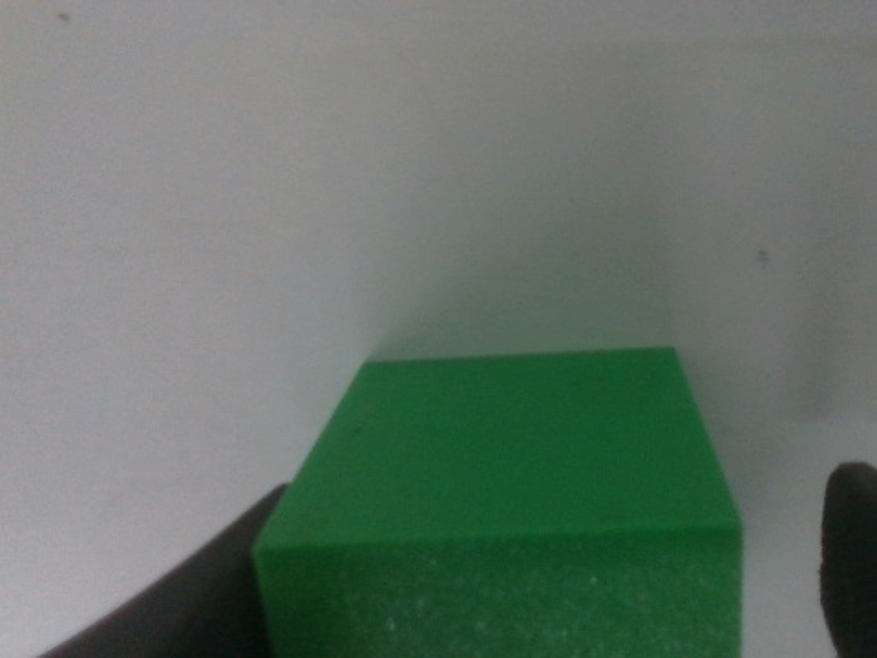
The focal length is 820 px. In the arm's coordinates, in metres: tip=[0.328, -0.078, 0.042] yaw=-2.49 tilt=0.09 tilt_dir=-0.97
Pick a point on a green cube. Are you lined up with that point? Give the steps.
Green cube: at (516, 494)
Where the gripper would land: (583, 475)
Error right in the image ≈ -0.008 m
Error up in the image ≈ 0.019 m (measured in the arm's xy plane; from this camera angle, the point appears below the landing spot)
Image right, in the arm's axes = (cos(yaw), sin(yaw)) = (cos(-2.49), sin(-2.49)) = (-0.795, -0.606)
Image up, in the arm's axes = (-sin(yaw), cos(yaw)) = (0.606, -0.795)
Move = error right × image right + error up × image up = -0.008 × (-0.795, -0.606) + 0.019 × (0.606, -0.795) = (0.018, -0.010) m
Target = tip + move = (0.328, -0.078) + (0.018, -0.010) = (0.346, -0.088) m
Distance to move = √(0.018² + (-0.010)²) = 0.021 m
Lined up (within 0.02 m)? 0.021 ≥ 0.02, so no
